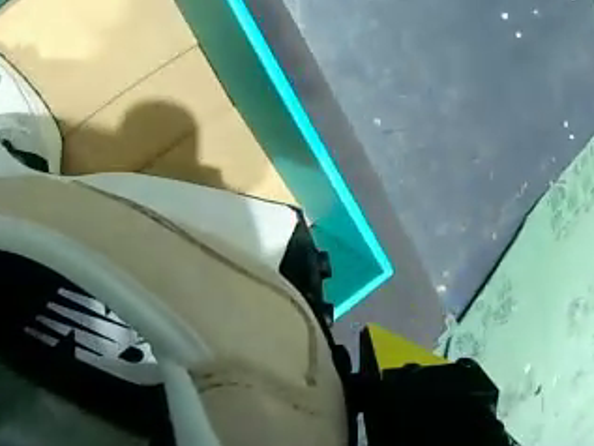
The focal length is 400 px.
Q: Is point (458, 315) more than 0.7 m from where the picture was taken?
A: yes
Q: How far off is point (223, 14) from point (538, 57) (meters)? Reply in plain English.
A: distance from point (538, 57) to point (223, 14) is roughly 1.75 m
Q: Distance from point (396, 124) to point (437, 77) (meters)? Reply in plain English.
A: From point (437, 77) to point (396, 124) it is 0.25 m.
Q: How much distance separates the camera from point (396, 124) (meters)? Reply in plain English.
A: In camera coordinates, point (396, 124) has a depth of 1.28 m.
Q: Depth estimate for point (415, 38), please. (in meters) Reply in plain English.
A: From the lens, point (415, 38) is about 1.21 m away.
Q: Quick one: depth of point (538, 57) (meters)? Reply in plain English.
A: Point (538, 57) lies at roughly 1.42 m from the camera.
